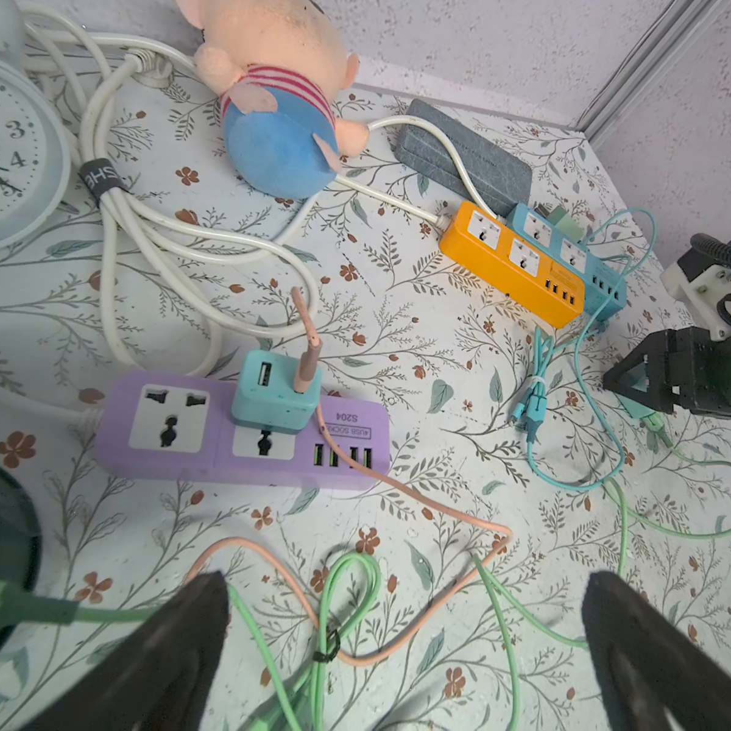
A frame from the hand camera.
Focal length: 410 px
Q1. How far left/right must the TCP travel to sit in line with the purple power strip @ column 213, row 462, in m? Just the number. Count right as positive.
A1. -0.105

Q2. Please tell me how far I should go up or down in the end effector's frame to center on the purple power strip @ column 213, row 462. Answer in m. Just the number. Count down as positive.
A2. 0.052

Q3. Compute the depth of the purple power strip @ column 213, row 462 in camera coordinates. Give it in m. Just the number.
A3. 0.214

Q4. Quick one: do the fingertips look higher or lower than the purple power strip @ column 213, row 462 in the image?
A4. lower

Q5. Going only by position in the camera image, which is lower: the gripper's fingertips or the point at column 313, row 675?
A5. the point at column 313, row 675

